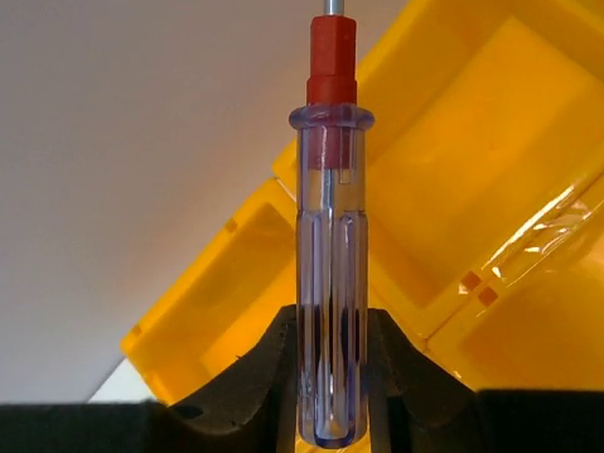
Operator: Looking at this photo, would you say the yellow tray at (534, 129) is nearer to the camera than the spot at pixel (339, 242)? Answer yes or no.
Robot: no
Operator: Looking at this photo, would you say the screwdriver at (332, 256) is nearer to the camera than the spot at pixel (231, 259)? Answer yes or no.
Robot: yes
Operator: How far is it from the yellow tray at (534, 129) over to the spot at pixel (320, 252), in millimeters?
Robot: 209 mm
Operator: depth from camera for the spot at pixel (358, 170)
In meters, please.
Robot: 0.128 m
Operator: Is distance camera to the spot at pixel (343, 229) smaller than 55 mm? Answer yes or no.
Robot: no
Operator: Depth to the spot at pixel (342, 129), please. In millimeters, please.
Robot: 124 mm
